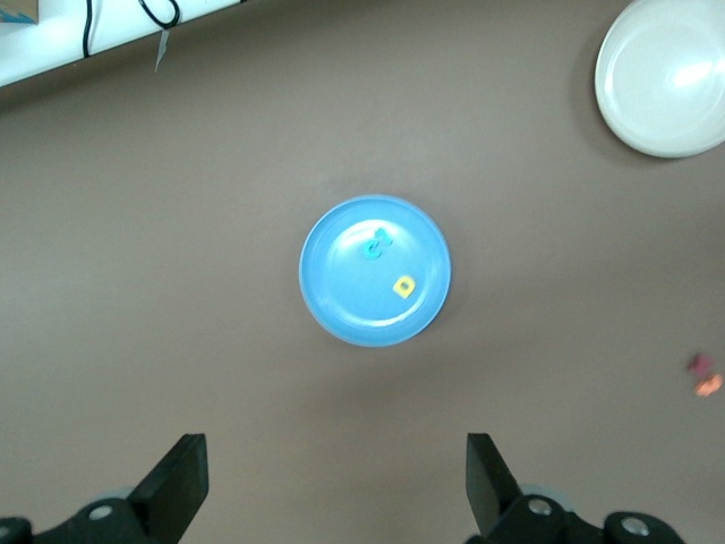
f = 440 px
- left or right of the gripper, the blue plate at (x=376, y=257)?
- right
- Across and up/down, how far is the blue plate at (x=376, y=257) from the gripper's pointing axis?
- right 24mm, up 50mm
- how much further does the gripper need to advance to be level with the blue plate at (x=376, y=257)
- 431mm
